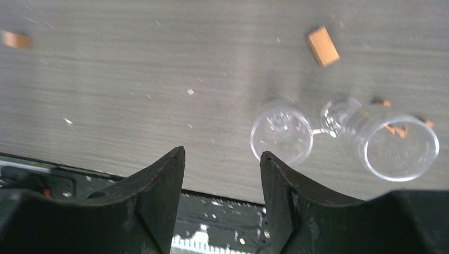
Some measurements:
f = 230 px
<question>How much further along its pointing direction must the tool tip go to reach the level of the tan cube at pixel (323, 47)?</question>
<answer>220 mm</answer>
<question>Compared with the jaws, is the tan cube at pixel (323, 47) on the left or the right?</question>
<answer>right</answer>
